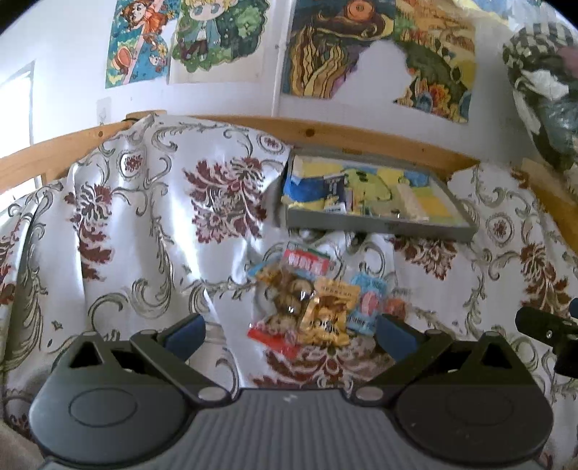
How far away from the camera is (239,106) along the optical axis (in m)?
0.611

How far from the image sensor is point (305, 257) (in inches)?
13.89

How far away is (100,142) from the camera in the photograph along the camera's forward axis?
0.430 metres

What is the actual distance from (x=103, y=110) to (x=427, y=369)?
95.8 centimetres

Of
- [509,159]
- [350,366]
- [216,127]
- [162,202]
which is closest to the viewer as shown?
[350,366]

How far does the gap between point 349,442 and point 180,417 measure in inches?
1.47

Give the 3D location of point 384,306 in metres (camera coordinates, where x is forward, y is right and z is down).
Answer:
(0.339, 0.125, 0.074)

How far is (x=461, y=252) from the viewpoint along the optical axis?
1.315ft

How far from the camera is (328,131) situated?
1.894ft

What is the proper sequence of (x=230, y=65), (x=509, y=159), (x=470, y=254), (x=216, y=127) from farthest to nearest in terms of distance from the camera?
1. (x=509, y=159)
2. (x=230, y=65)
3. (x=216, y=127)
4. (x=470, y=254)

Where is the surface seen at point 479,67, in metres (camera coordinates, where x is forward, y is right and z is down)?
(0.483, 0.539, -0.527)

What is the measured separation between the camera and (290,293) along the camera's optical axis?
1.049ft

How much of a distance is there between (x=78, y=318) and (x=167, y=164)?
26.7 cm

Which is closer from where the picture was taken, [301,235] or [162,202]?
[162,202]

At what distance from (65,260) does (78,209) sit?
0.336 feet

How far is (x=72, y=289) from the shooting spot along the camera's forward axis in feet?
0.625

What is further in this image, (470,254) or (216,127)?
(216,127)

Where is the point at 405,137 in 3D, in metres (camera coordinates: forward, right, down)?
(0.626, 0.308, -0.305)

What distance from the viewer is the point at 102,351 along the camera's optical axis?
6.7 centimetres

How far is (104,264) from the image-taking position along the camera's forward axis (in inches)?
10.24

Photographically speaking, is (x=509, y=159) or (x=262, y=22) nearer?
(x=262, y=22)

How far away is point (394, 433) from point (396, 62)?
756mm

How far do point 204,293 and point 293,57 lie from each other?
598 mm
